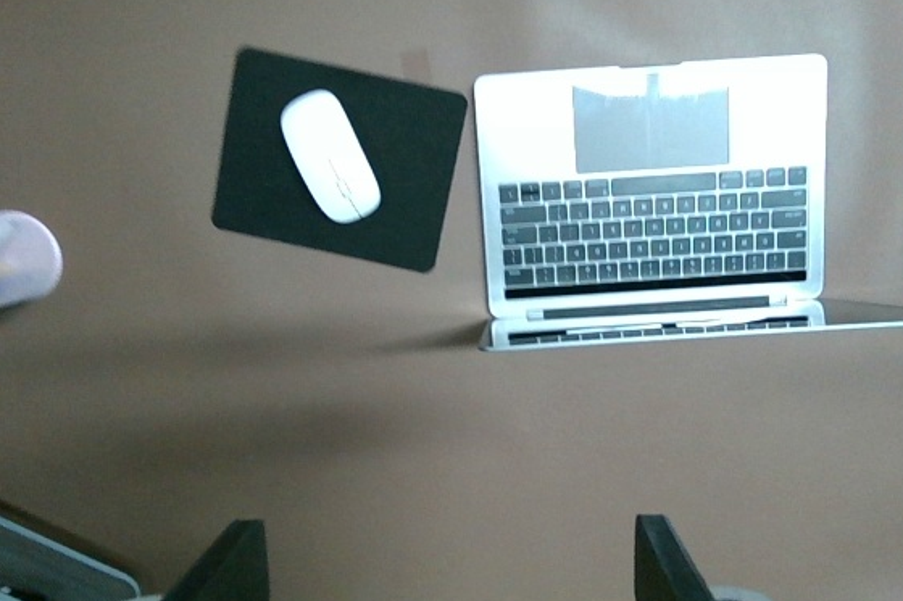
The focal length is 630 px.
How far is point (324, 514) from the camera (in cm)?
60.5
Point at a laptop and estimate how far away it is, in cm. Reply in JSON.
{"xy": [655, 192], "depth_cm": 54.9}
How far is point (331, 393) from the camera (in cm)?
58.7
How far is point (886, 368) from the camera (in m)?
0.58
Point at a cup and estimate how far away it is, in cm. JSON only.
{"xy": [16, 255], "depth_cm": 52.8}
